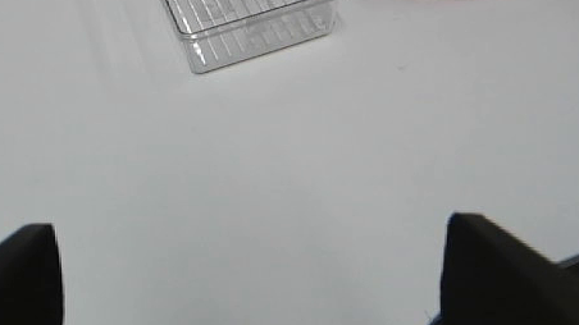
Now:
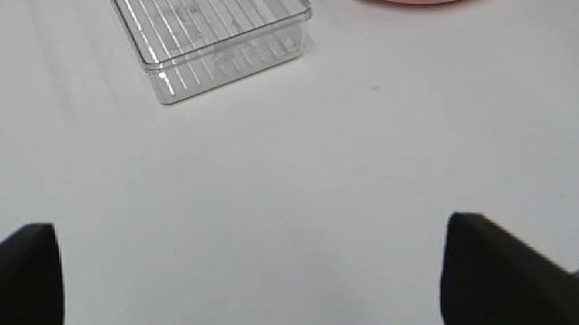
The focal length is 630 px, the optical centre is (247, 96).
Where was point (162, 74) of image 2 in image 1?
[195, 45]
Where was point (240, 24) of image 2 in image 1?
[271, 0]
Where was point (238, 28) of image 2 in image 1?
[270, 4]
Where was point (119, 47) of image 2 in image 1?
[154, 16]
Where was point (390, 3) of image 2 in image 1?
out of view
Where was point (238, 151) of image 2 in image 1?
[265, 122]
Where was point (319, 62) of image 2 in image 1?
[347, 40]
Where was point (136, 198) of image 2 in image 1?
[167, 161]
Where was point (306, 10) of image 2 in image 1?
out of view
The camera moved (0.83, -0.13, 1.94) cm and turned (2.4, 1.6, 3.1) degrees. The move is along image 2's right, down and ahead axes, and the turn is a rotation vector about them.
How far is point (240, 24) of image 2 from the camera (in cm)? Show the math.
In image 1: (271, 0)
Lens distortion: small
Corrected for the turn = (271, 0) rotated by (-2.4, -1.6, -3.1) degrees = (249, 26)
Parallax in x = 249 - 240 = 9 px, too small to triangulate
Estimated depth: about 53.1 cm
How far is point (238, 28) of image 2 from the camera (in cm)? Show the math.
In image 1: (270, 4)
Lens distortion: small
Corrected for the turn = (270, 4) rotated by (-2.4, -1.6, -3.1) degrees = (248, 30)
Parallax in x = 248 - 238 = 10 px
Pixels from centre = 248 - 247 = 1 px
Depth = (focal length * move right - pixels from centre * move ahead) / parallax = (630 * 0.83 - 1 * 1.94) / 10 = (522.9 - 1.94) / 10 = 520.96 / 10 = 52.1 cm
